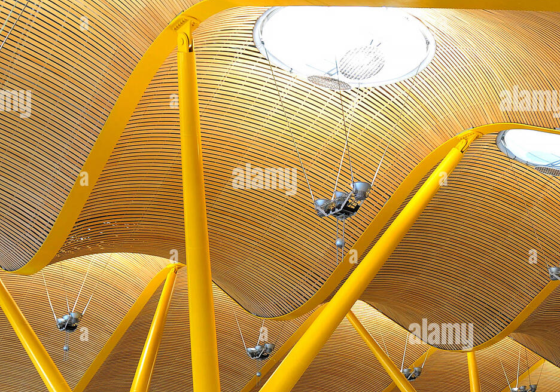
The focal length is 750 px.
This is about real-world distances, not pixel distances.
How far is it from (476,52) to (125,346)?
759 inches

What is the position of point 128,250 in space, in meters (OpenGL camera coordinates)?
(-3.80, -1.36, -18.66)

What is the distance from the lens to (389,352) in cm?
3292

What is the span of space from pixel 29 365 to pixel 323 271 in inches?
578

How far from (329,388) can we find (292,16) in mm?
22953

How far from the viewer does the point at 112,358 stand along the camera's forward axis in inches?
1131

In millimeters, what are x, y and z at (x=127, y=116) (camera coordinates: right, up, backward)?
(-2861, 1489, -13967)

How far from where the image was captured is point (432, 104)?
1599 cm

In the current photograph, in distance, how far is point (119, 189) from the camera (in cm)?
1618

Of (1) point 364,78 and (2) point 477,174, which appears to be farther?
(2) point 477,174

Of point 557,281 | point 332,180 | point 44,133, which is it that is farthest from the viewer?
point 557,281

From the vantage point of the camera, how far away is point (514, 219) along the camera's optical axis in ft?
66.7

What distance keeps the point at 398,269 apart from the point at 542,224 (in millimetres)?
4128

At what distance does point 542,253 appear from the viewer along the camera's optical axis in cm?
2131

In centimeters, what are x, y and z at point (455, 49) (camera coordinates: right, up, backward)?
(338, 284, -1452)

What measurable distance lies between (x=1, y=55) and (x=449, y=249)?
13.5 m

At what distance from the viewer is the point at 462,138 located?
16.2 meters

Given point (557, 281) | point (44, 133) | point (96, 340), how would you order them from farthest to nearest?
point (96, 340), point (557, 281), point (44, 133)

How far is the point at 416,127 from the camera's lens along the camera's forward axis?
16.5 metres

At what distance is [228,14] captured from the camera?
44.2 feet

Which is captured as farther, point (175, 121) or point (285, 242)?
point (285, 242)

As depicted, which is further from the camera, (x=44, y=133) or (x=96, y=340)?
(x=96, y=340)

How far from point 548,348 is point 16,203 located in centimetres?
1984
